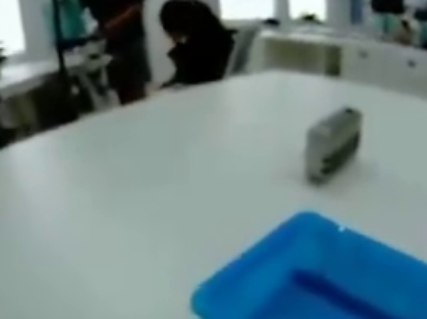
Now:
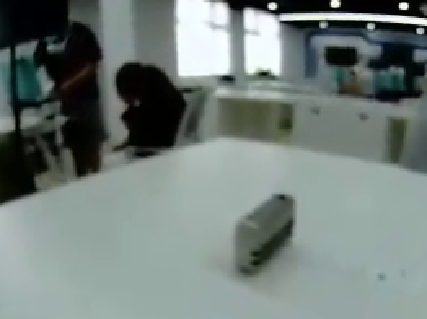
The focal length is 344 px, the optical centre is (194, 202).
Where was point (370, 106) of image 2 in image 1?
[418, 54]
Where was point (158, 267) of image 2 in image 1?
[226, 175]
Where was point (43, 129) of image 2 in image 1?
[88, 68]
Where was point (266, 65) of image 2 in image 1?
[311, 10]
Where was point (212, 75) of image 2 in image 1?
[256, 19]
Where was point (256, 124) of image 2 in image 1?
[303, 66]
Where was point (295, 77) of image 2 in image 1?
[341, 23]
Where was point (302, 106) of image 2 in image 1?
[350, 49]
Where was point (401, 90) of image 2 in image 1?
out of view
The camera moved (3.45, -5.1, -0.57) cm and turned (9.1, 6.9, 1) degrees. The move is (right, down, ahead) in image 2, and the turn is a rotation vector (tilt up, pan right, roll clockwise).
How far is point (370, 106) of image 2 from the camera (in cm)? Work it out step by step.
Same point in image 1: (418, 54)
Lens distortion: too large to triangulate
Depth ≈ 228.6 cm
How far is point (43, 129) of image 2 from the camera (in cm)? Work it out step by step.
Same point in image 1: (88, 68)
Lens distortion: too large to triangulate
Depth ≈ 191.1 cm
